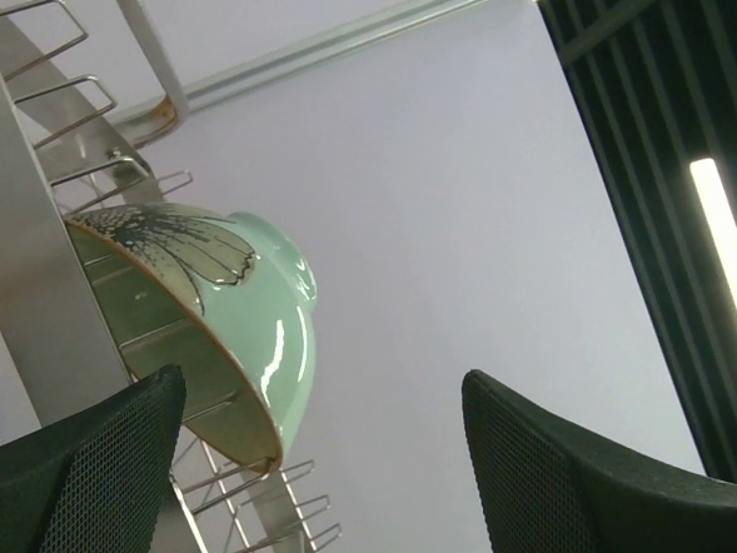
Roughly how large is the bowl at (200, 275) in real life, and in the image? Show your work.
Physical size ≈ 9.8 cm
Opposite edges: (169, 203), (279, 463)
Size in pixels = √((279 − 169)² + (463 − 203)²) = 282 px
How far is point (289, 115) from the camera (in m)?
0.741
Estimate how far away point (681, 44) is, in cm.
189.0
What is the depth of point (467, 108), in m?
0.767
